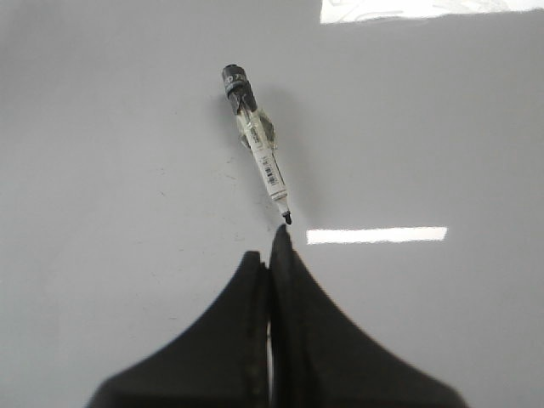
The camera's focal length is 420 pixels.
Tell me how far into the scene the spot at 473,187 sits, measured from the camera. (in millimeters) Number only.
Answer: 342
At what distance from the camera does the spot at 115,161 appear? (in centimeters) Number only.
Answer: 35.5
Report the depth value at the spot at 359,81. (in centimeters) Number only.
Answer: 36.2
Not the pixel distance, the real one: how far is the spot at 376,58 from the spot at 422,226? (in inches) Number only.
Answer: 5.9
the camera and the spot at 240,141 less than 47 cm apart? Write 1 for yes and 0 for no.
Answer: 1
